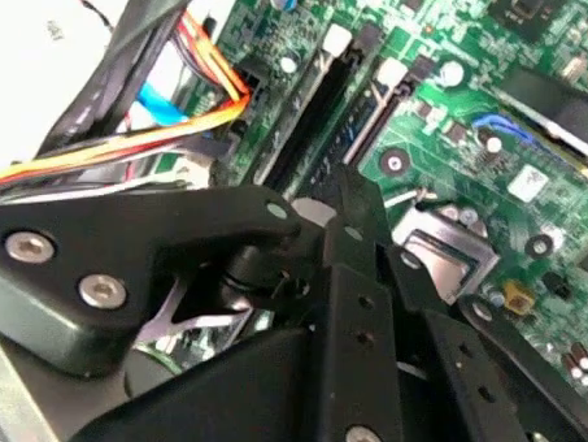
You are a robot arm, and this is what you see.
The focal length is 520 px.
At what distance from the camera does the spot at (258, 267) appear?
111 mm from the camera.
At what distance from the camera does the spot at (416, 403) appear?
87 mm from the camera.
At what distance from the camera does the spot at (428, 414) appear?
86 mm from the camera.
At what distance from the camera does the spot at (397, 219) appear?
210 mm from the camera.
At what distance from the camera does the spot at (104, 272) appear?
78 mm from the camera.
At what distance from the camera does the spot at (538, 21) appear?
176 mm from the camera.
